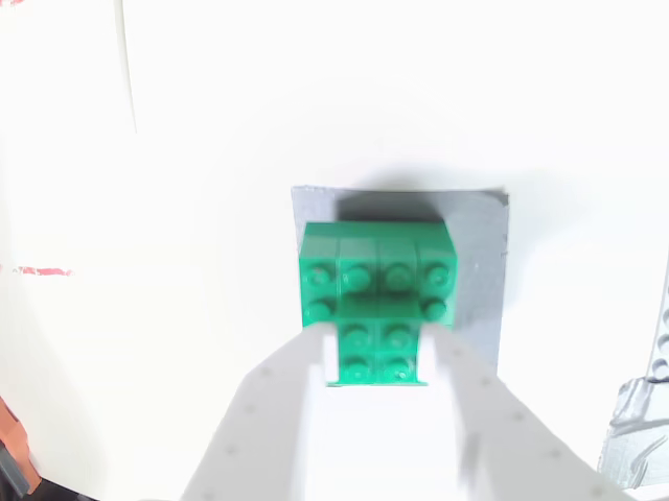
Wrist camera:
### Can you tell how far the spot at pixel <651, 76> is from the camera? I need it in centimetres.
10.9 cm.

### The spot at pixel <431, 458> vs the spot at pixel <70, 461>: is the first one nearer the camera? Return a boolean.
True

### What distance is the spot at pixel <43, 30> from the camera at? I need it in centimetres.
14.1 cm.

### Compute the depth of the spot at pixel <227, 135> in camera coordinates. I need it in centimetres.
14.0 cm.

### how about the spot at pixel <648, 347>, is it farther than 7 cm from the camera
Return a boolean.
True

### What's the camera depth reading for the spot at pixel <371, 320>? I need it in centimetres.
10.7 cm.

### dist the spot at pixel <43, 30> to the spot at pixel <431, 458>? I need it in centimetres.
18.2 cm.

